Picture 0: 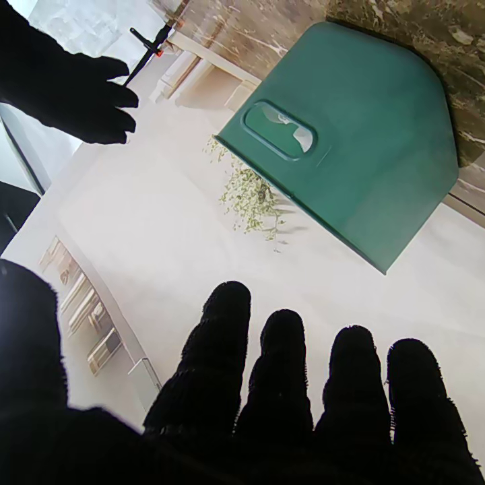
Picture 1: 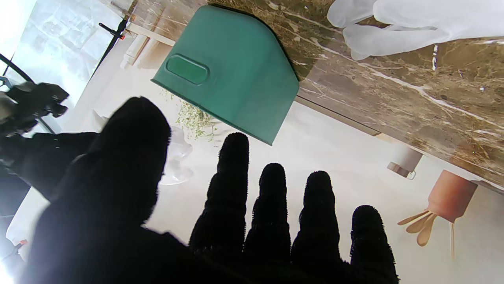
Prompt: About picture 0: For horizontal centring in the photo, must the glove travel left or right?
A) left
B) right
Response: B

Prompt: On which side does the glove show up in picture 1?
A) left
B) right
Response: B

